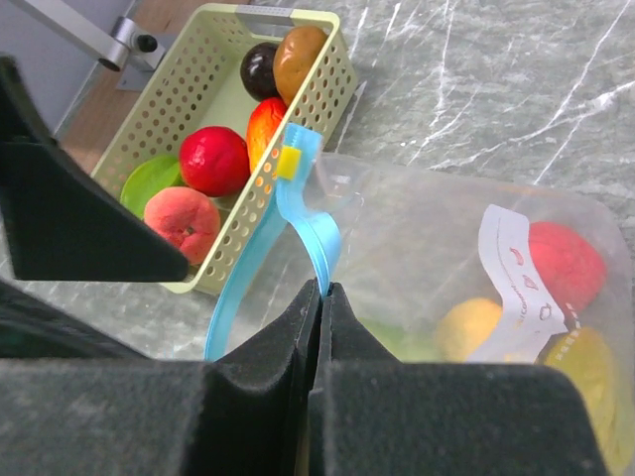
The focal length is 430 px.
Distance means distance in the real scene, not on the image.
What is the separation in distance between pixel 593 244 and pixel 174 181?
408 millimetres

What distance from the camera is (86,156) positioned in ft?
2.03

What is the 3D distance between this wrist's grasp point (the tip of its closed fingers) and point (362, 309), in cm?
23.6

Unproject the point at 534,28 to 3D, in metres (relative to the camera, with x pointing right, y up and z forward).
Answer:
(0.212, 0.205, 0.406)

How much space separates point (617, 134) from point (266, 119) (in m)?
0.32

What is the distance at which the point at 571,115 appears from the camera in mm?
359

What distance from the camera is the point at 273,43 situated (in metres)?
0.47

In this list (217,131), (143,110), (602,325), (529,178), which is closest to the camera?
(602,325)

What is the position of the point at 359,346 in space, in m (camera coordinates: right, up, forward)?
(0.009, -0.022, 0.087)

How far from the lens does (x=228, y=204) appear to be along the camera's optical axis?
481mm

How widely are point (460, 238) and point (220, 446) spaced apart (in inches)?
13.79

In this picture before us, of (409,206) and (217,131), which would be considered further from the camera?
(217,131)

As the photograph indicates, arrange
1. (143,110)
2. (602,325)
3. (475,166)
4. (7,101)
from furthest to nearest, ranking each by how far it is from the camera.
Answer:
(143,110) > (475,166) > (602,325) > (7,101)

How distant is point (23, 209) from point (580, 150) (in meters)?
0.39

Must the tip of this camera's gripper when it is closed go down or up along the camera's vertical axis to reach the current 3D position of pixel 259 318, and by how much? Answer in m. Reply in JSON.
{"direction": "down", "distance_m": 0.060}

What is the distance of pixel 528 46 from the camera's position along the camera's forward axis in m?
0.40

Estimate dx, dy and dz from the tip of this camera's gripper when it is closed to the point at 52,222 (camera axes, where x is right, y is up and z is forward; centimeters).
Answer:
(-12.2, 2.5, 4.9)

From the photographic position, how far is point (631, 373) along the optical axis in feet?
0.91

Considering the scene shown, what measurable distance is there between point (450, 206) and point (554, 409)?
36.4 cm

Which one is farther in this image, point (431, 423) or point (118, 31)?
point (118, 31)

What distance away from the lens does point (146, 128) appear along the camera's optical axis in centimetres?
50.0

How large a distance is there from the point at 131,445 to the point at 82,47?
64.4 cm

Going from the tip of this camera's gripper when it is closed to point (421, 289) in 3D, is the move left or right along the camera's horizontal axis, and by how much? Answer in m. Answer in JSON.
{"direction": "right", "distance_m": 0.086}

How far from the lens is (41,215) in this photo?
19.7cm

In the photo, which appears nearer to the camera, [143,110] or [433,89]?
[433,89]

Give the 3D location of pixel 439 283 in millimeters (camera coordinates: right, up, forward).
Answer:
(102, -38, 357)

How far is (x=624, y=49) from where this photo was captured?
0.36m
